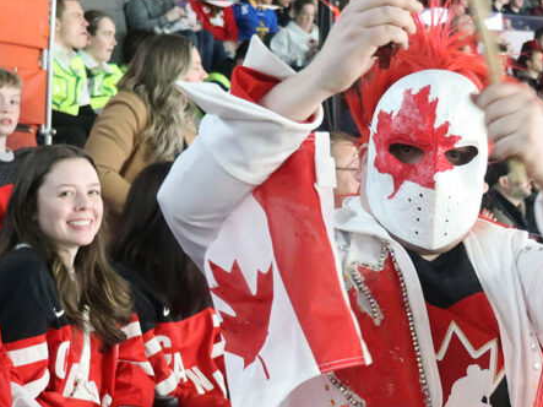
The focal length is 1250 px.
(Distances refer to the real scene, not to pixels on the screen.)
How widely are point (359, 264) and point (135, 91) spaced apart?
3134 mm

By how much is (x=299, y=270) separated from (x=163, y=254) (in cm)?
185

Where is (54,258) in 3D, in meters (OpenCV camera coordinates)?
(-0.56, 0.14, 3.30)

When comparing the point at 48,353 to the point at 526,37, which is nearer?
the point at 48,353

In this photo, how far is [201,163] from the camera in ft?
6.24

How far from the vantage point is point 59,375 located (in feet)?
10.6

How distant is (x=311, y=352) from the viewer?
5.99ft

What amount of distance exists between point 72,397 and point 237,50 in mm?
6163

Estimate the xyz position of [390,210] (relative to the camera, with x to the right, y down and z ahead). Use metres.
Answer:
(0.18, 0.01, 1.93)

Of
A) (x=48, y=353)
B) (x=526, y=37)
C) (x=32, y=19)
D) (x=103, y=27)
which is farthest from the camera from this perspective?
(x=526, y=37)

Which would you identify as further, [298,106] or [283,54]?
[283,54]

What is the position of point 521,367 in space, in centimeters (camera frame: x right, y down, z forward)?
(39, 25, 192)

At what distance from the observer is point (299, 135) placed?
183 cm

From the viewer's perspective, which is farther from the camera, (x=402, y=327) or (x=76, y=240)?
(x=76, y=240)

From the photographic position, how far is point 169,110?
4.97 meters

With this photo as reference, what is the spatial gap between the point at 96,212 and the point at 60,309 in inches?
10.7

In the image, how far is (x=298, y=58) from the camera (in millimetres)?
8675

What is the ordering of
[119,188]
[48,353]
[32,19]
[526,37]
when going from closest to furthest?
[48,353] → [119,188] → [32,19] → [526,37]

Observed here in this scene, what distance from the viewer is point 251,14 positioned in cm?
970

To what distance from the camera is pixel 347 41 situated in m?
1.78

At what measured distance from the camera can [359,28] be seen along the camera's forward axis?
1772 mm

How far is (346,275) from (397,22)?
0.42m

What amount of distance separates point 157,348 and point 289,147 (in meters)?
1.91
